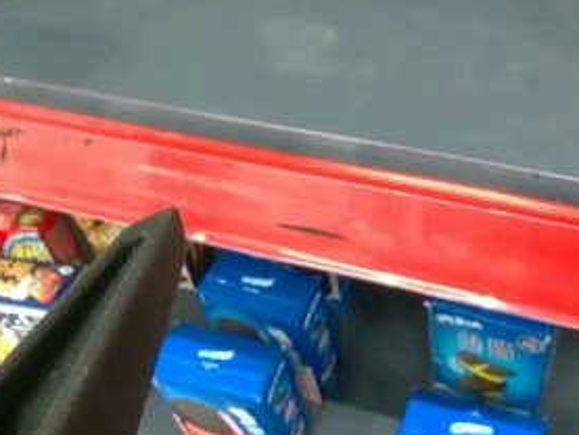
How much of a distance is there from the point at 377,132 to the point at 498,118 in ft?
0.139

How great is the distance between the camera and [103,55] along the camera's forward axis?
0.990 ft

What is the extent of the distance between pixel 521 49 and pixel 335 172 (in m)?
0.090

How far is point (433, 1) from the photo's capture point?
288 millimetres

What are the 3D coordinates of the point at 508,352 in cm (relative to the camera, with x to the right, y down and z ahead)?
(17.3, 10.6, 51.6)

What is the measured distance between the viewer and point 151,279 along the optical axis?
109 millimetres

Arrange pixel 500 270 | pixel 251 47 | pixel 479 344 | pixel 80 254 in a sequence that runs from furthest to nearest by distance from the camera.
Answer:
pixel 80 254, pixel 479 344, pixel 251 47, pixel 500 270

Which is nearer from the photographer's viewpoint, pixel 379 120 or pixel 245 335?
pixel 379 120

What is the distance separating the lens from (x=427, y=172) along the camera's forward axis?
0.227 meters

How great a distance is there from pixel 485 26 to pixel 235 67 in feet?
0.331

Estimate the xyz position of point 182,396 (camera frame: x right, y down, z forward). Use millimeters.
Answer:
(-79, 137, 536)

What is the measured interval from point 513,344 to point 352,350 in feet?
0.586

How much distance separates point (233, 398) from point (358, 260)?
29.7cm

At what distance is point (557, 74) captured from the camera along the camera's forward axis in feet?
0.794

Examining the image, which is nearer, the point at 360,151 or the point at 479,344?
the point at 360,151

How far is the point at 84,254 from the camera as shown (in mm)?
759

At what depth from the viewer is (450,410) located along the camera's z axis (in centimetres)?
46.9

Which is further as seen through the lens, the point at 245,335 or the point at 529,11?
the point at 245,335

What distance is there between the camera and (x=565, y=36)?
0.256 metres

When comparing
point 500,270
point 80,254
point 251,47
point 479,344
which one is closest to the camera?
point 500,270

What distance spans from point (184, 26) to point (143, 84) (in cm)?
4.1

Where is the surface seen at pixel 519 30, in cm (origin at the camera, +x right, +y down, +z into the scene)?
(9.1, -7.4, 26.4)

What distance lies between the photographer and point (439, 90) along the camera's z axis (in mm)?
248
